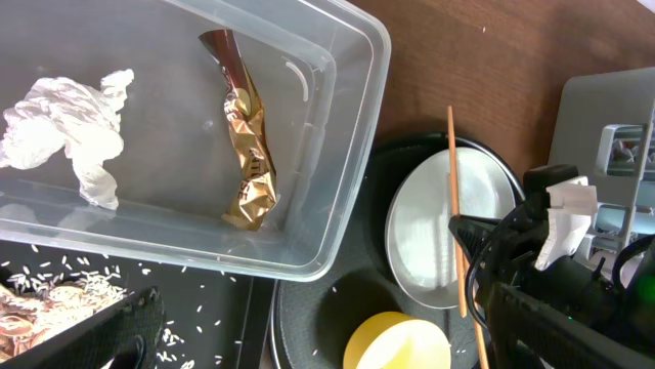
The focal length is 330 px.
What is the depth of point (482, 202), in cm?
41.1
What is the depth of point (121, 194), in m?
0.266
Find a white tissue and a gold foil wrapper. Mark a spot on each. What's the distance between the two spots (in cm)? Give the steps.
White tissue: pixel (67, 129), depth ≈ 21.2 cm
Gold foil wrapper: pixel (249, 154), depth ≈ 27.5 cm
Difference across the image ≈ 10.3 cm
Depth difference = 27.5 − 21.2 = 6.3 cm
Total distance = √(difference across the image² + depth difference²) = √(10.3² + 6.3²) = 12.1 cm
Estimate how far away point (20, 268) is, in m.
0.244
